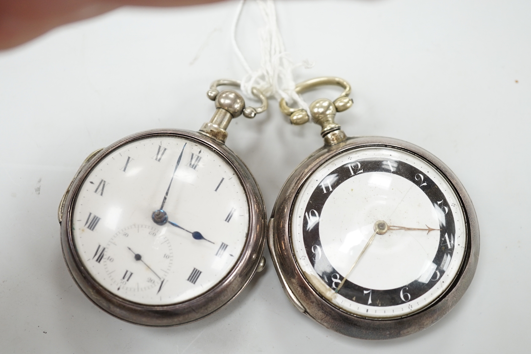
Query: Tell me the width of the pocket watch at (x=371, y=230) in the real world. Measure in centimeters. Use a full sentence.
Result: The real-world width of the pocket watch at (x=371, y=230) is close to 5.5 centimeters.
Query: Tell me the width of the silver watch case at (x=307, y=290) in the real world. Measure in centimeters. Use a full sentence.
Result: The real-world width of the silver watch case at (x=307, y=290) is close to 5.6 centimeters.
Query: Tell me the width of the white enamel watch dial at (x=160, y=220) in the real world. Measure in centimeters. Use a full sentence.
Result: The real-world width of the white enamel watch dial at (x=160, y=220) is close to 4.7 centimeters.
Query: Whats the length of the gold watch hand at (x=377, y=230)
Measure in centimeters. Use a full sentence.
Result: The actual length of the gold watch hand at (x=377, y=230) is close to 2.3 centimeters.
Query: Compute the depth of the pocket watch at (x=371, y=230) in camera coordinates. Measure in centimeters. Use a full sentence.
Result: The pocket watch at (x=371, y=230) is at a depth of 13.1 centimeters.
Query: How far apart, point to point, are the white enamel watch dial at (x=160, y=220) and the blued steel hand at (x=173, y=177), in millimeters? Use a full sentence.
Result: A string stretched from the white enamel watch dial at (x=160, y=220) to the blued steel hand at (x=173, y=177) would measure 13 millimeters.
